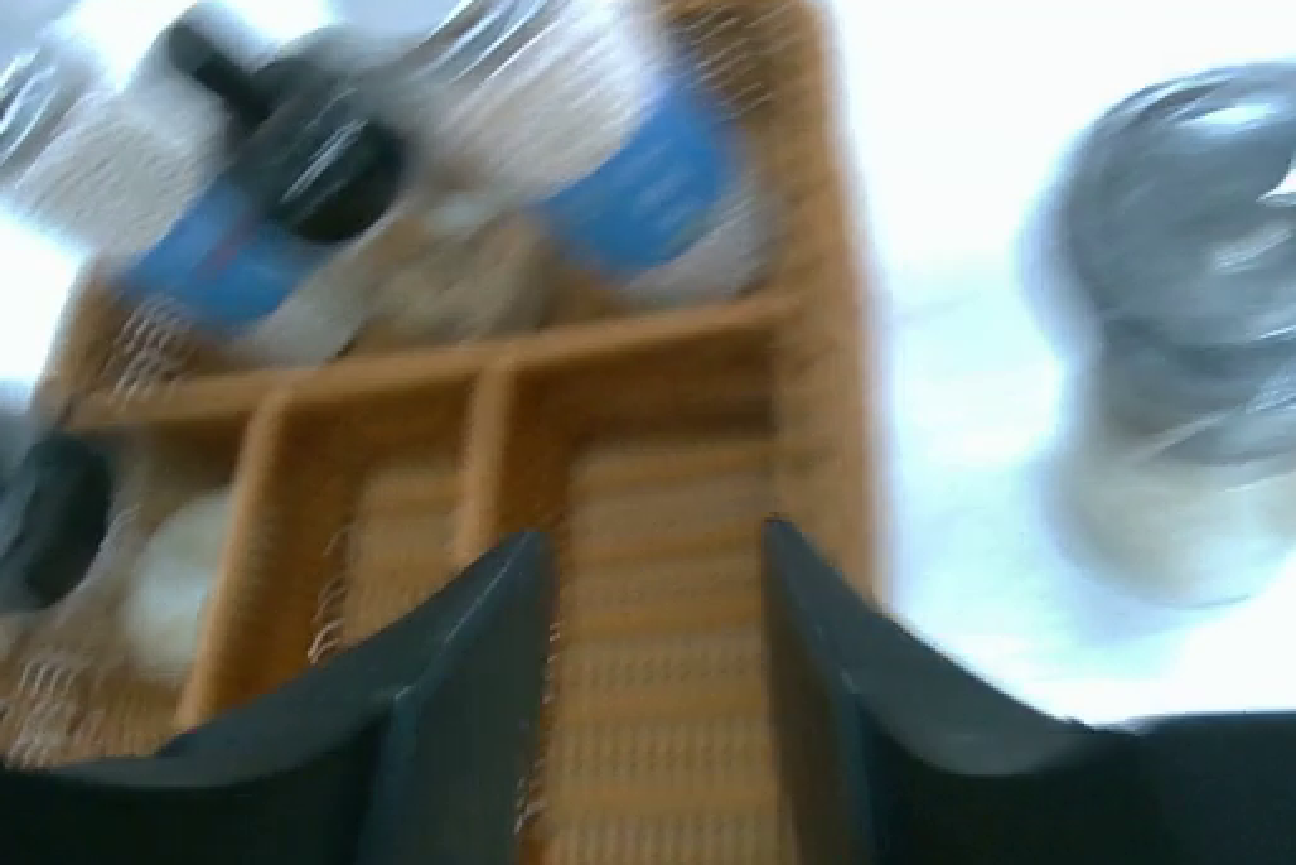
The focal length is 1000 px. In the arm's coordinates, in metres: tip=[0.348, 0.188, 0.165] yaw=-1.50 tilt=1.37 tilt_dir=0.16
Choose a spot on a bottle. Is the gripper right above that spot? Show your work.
Bottle: at (548, 94)
Where the gripper would land: (868, 715)
Error right in the picture ≈ -0.031 m
Error up in the picture ≈ 0.113 m
Picture right, in the arm's axes = (cos(yaw), sin(yaw)) = (cos(-1.50), sin(-1.50)) = (0.071, -0.997)
Picture up, in the arm's axes = (-sin(yaw), cos(yaw)) = (0.997, 0.071)
Move = error right * picture right + error up * picture up = -0.031 * (0.071, -0.997) + 0.113 * (0.997, 0.071) = (0.110, 0.039) m
Goal = tip + move = (0.348, 0.188) + (0.110, 0.039) = (0.458, 0.227) m
Length of the move = sqrt(0.110^2 + 0.039^2) = 0.117 m
Lined up (within 0.02 m)? 0.117 >= 0.02, so no
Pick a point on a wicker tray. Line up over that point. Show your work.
Wicker tray: at (644, 437)
Where the gripper would land: (868, 715)
Error right in the picture ≈ -0.060 m
Error up in the picture ≈ 0.088 m
Picture right, in the arm's axes = (cos(yaw), sin(yaw)) = (cos(-1.50), sin(-1.50)) = (0.071, -0.997)
Picture up, in the arm's axes = (-sin(yaw), cos(yaw)) = (0.997, 0.071)
Move = error right * picture right + error up * picture up = -0.060 * (0.071, -0.997) + 0.088 * (0.997, 0.071) = (0.083, 0.066) m
Goal = tip + move = (0.348, 0.188) + (0.083, 0.066) = (0.431, 0.254) m
Length of the move = sqrt(0.083^2 + 0.066^2) = 0.106 m
Lined up before the move (within 0.02 m)? 0.106 >= 0.02, so no
